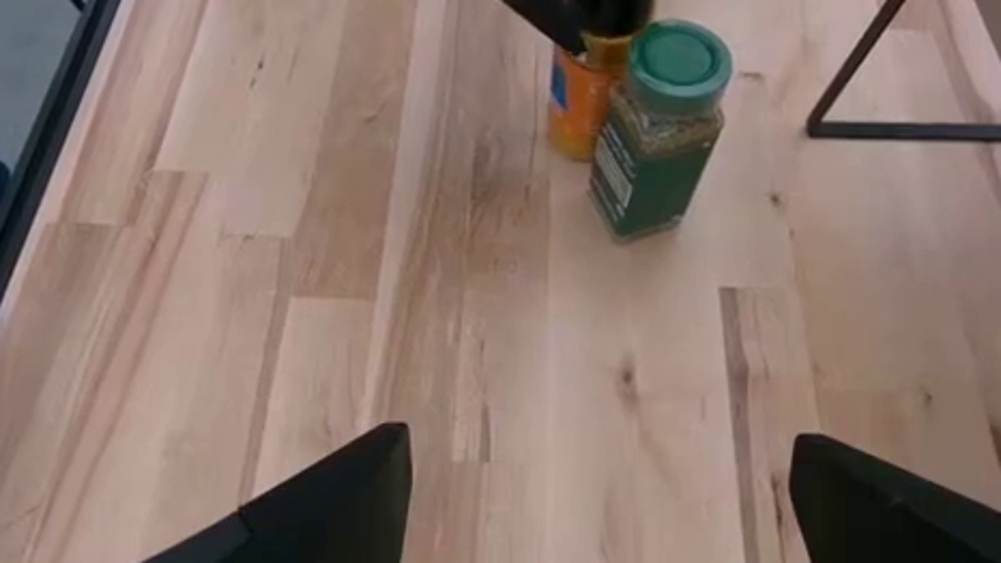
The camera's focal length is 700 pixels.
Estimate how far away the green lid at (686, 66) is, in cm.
29.8
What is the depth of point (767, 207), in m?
0.394
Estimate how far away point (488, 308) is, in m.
0.358
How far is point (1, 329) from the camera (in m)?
0.337
